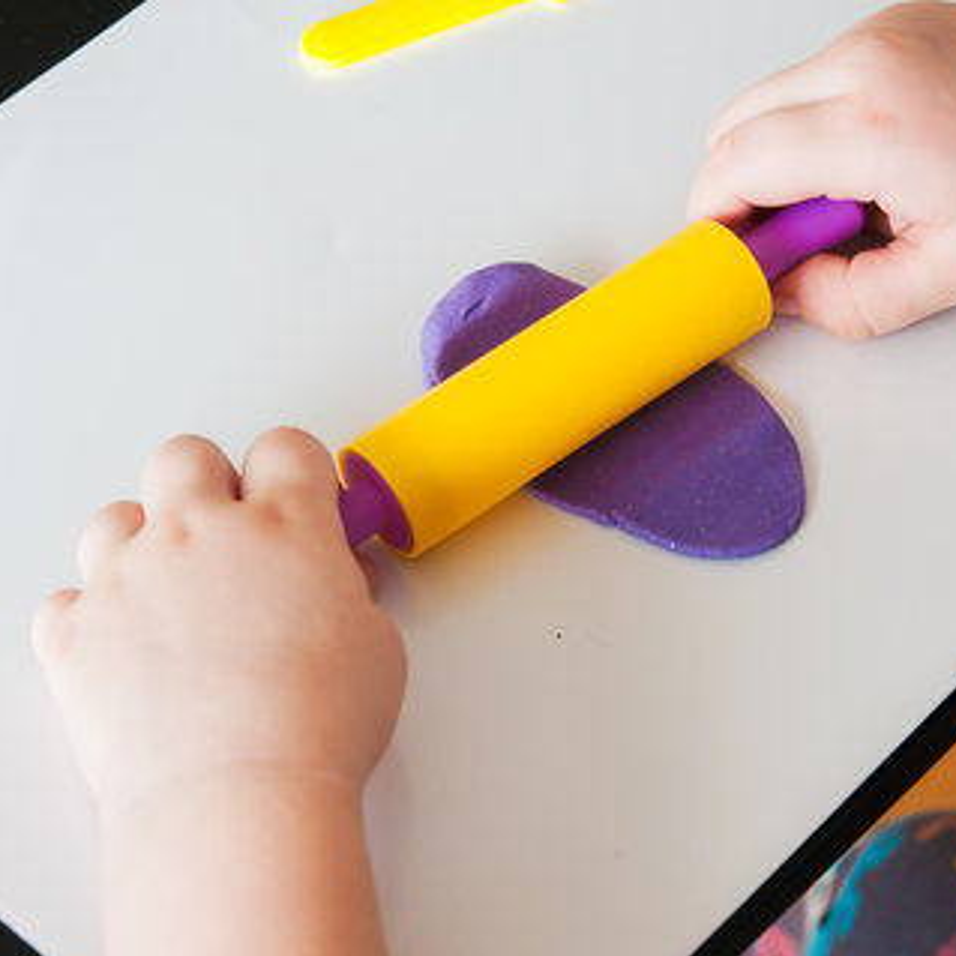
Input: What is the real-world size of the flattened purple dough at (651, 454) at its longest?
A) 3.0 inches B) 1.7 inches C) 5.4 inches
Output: A
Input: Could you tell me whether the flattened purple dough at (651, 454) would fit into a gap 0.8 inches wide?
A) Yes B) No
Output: B
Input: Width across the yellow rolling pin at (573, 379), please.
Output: 0.9 inches
